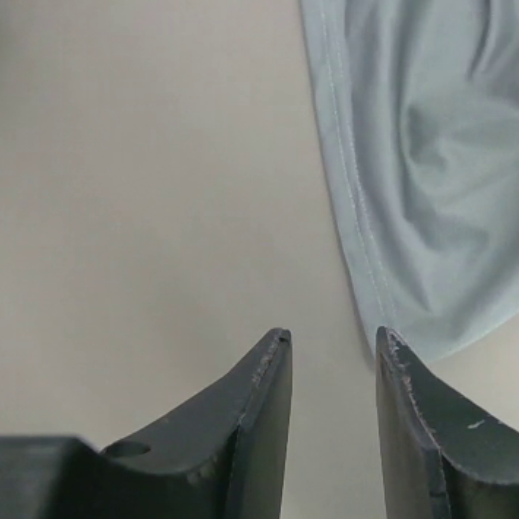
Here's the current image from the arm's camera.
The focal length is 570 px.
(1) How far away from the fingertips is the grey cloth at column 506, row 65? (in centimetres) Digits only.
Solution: 22.4
